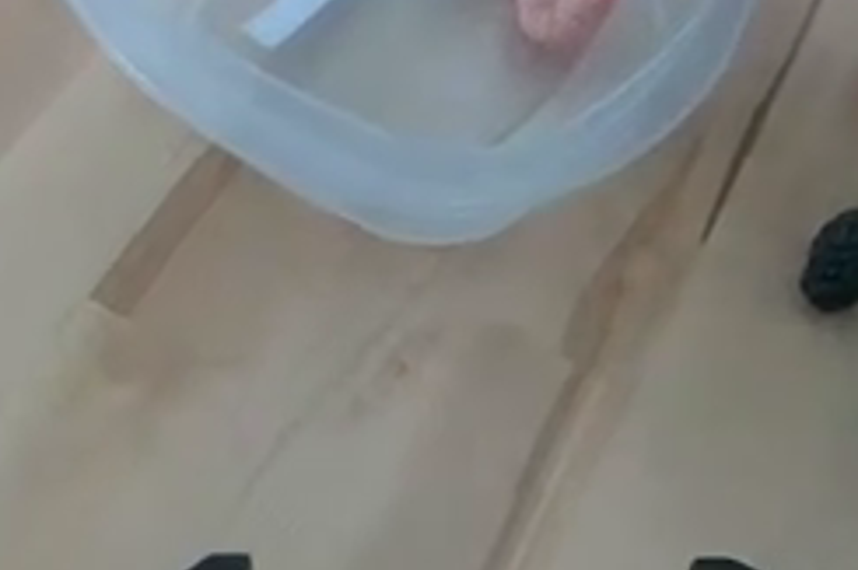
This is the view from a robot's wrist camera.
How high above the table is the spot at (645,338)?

0 mm

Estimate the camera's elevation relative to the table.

248 mm

